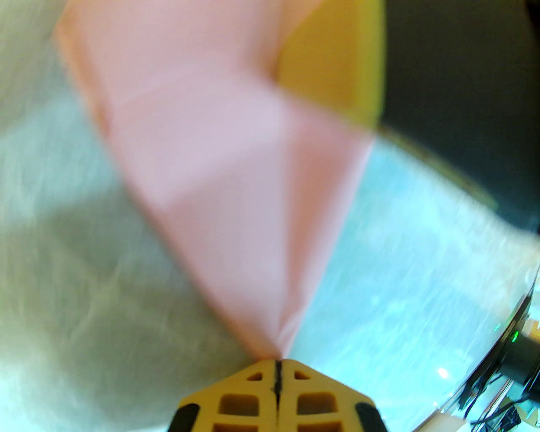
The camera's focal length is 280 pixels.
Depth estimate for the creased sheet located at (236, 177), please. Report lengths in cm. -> Around 7.4 centimeters
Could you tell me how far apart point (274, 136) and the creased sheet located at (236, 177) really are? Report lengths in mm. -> Around 15 millimeters
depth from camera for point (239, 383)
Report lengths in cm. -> Around 7.2 centimeters
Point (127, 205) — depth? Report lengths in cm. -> Around 6.5 centimeters
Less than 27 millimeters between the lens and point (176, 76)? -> No
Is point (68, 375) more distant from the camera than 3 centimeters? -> Yes
